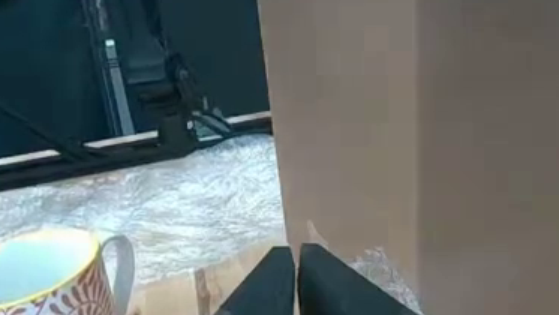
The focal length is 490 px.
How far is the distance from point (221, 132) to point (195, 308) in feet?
1.357

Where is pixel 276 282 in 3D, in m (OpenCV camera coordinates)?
(-0.001, 0.021, 0.082)

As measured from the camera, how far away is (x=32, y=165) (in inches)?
28.47

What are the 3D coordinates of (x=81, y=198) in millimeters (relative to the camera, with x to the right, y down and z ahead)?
(-260, 54, 618)

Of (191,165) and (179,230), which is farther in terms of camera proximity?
(191,165)

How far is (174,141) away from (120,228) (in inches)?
9.50

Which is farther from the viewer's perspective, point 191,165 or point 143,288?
point 191,165

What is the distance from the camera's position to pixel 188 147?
0.747 metres

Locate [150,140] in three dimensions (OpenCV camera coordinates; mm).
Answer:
(-206, -27, 761)

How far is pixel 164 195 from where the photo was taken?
598mm

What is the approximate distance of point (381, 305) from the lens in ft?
0.245

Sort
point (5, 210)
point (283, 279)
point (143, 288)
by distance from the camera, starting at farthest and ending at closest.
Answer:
point (5, 210) → point (143, 288) → point (283, 279)

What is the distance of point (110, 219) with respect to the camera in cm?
54.8

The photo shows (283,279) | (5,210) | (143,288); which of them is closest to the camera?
(283,279)

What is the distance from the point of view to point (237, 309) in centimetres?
7.1

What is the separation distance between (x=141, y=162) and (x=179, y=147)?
6.1 cm

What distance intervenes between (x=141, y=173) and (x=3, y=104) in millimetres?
216

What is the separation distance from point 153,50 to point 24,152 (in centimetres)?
30.1

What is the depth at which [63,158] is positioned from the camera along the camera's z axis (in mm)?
728

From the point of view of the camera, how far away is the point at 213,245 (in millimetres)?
469

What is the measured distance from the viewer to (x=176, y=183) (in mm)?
632

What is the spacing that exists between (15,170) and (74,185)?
0.395 ft
